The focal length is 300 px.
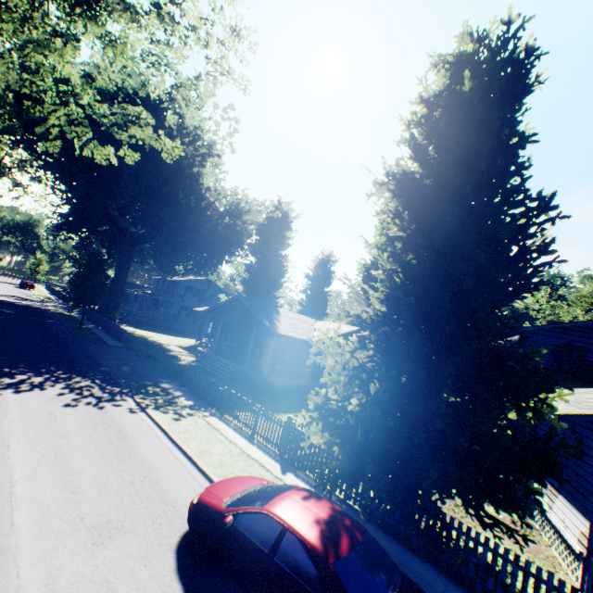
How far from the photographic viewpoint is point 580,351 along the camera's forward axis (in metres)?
16.6

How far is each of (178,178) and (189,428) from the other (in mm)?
24617

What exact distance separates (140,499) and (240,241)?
1144 inches

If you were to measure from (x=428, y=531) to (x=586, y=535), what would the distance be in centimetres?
522

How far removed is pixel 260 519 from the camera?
5551mm

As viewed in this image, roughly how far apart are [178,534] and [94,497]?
89.6 inches

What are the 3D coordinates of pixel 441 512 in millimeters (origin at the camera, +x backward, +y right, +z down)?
(-7402, 3620, 5401)

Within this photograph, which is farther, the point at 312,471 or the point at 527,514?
the point at 527,514

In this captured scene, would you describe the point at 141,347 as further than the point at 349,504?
Yes

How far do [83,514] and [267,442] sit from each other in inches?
287

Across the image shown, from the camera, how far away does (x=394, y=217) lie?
10352 mm

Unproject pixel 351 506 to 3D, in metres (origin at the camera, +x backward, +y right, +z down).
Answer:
(-9.19, 1.71, 6.50)

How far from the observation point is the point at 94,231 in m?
39.4

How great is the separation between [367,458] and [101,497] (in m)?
6.46

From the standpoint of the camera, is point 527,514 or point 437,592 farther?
point 527,514

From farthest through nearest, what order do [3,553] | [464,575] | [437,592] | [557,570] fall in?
[557,570]
[464,575]
[437,592]
[3,553]

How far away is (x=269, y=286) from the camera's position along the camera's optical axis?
124 ft

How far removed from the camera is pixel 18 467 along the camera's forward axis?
7.34 metres

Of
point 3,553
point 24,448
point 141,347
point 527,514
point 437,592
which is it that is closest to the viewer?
point 3,553

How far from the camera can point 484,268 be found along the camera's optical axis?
7.38 m

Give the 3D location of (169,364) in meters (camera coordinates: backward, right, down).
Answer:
(-23.00, -9.88, 5.28)

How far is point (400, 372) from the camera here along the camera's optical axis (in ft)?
29.7

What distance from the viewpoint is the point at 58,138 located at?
89.8ft
